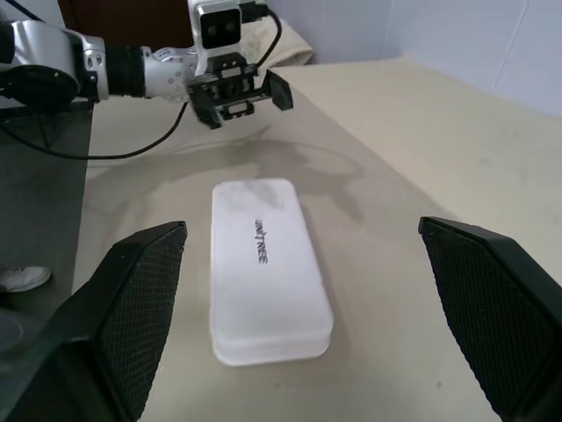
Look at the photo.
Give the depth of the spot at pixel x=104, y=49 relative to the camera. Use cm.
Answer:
36.4 cm
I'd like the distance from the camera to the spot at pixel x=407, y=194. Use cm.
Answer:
41.6 cm
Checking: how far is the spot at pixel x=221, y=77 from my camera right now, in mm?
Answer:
344 mm
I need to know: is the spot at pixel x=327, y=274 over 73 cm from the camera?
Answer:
no
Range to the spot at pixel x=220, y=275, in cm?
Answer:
27.4 cm
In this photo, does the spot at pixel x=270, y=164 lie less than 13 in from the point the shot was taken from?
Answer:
no
